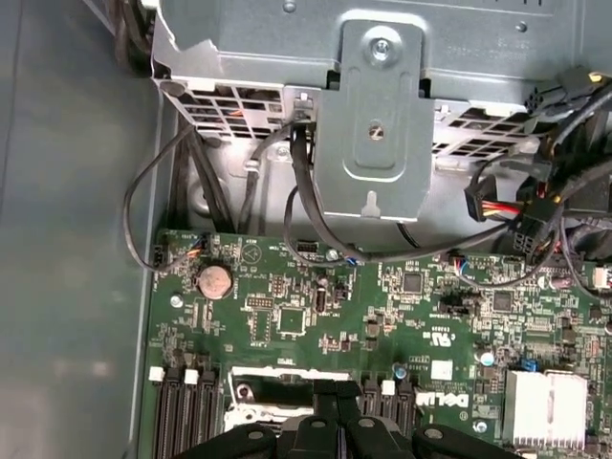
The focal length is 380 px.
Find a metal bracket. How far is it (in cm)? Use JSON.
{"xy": [375, 126], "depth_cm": 15.8}
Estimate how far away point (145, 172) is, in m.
0.206
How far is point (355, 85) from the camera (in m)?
0.158
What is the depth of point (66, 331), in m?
0.155
